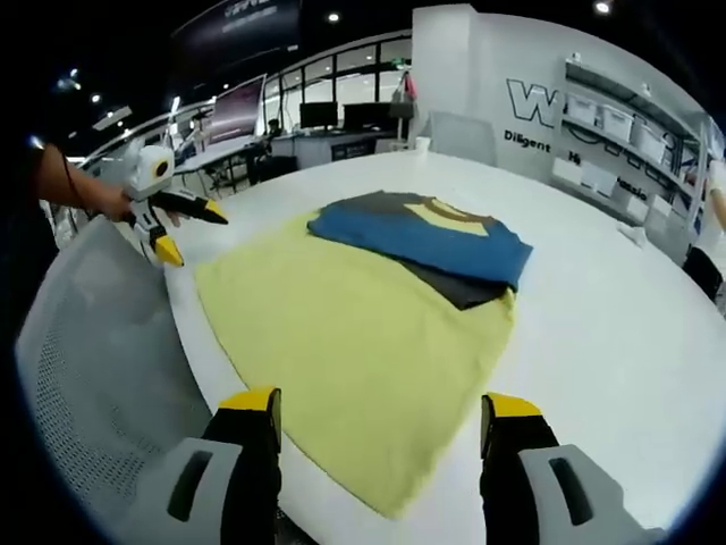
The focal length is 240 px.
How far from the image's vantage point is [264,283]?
0.254 meters

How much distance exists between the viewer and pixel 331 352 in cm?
18.7

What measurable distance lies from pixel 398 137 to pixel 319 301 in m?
2.752

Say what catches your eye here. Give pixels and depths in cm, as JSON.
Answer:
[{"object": "pale yellow template cloth", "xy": [352, 341], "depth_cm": 19.6}]

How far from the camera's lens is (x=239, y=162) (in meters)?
3.518

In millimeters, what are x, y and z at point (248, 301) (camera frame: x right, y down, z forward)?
(-136, 18, 230)

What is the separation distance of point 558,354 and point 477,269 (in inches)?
5.26

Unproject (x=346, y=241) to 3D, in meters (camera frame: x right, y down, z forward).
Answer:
(-0.041, -0.059, 0.321)

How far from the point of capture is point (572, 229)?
41.6 centimetres

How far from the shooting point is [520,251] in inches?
12.21

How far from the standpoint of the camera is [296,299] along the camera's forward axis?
235mm

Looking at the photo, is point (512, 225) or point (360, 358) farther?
point (512, 225)

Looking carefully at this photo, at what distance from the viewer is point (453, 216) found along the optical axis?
39.1 cm

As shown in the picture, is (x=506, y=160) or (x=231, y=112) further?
(x=506, y=160)

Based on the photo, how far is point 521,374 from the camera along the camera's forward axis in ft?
0.543

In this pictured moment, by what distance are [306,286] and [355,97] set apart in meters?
4.401

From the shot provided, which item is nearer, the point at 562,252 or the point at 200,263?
the point at 200,263

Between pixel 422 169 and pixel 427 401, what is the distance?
71.7 cm
